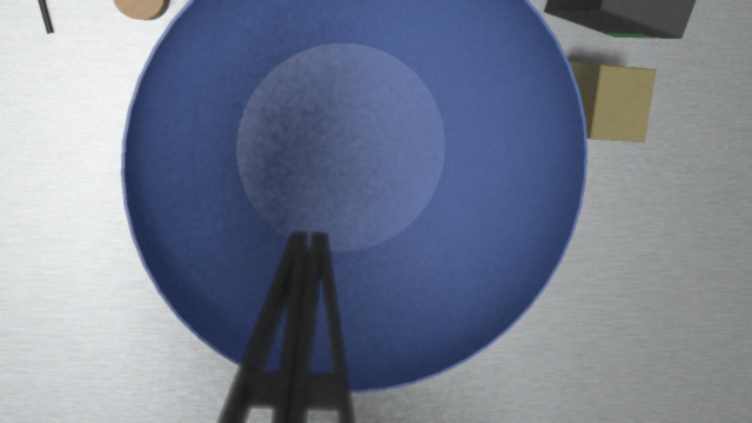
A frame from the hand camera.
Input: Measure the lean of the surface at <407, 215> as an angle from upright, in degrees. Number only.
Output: 90
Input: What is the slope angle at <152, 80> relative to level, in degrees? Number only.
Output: 77
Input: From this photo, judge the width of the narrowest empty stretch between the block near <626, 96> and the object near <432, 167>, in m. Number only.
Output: 0.021
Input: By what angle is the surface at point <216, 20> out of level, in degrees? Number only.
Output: 58
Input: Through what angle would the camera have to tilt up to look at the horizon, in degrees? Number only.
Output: 73
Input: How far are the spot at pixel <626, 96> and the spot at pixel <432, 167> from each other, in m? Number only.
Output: 0.104
